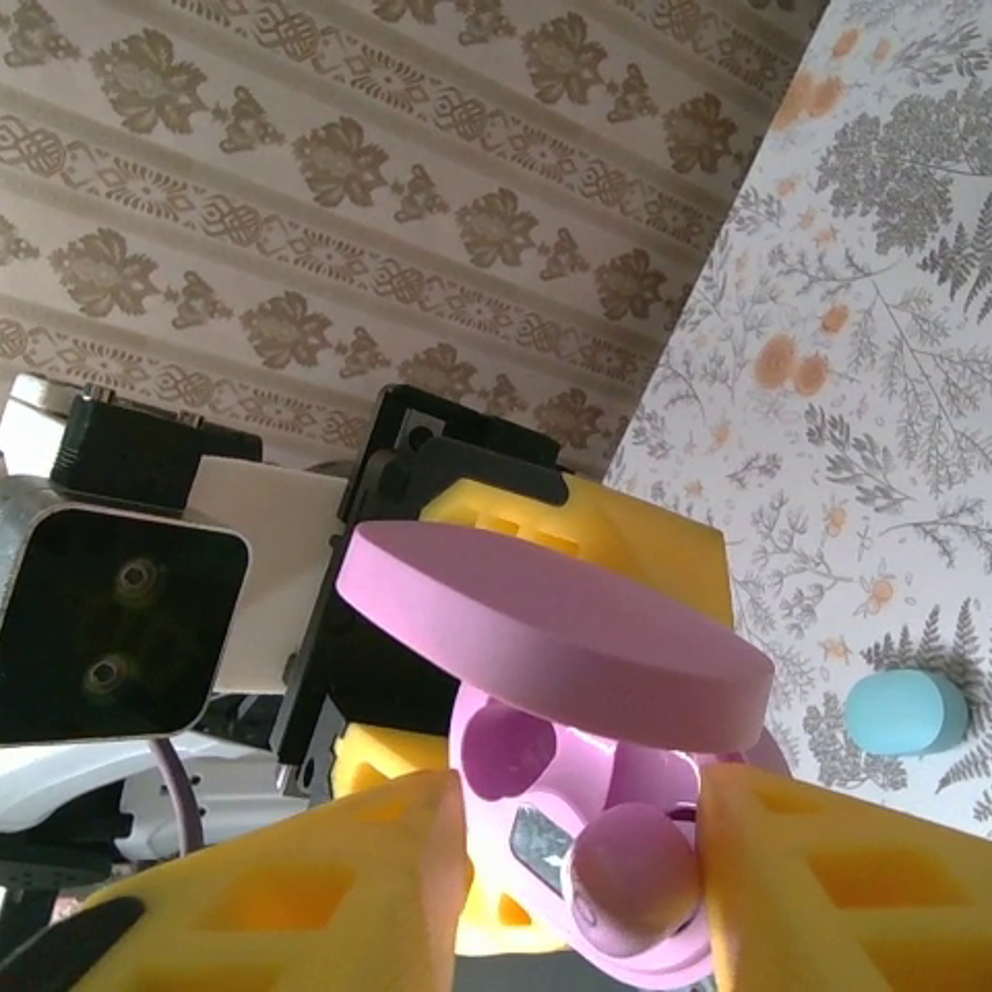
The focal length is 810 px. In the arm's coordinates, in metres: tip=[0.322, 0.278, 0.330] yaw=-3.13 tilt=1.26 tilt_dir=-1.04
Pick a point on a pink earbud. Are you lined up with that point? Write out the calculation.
Pink earbud: pixel (633, 875)
Spot straight below the gripper: (599, 804)
Gap right in the image ≈ 0.005 m
Gap up in the image ≈ -0.008 m
Image right, in the arm's axes = (cos(yaw), sin(yaw)) = (cos(-3.13), sin(-3.13)) = (-1.000, -0.012)
Image up, in the arm's axes = (-sin(yaw), cos(yaw)) = (0.012, -1.000)
Move = gap right · image right + gap up · image up = 0.005 · (-1.000, -0.012) + (-0.008) · (0.012, -1.000) = (-0.005, 0.008) m
Goal = tip + move = (0.322, 0.278) + (-0.005, 0.008) = (0.317, 0.286) m
Length of the move = √((-0.005)² + 0.008²) = 0.009 m
Lined up (within 0.02 m)? 0.009 < 0.02, so yes
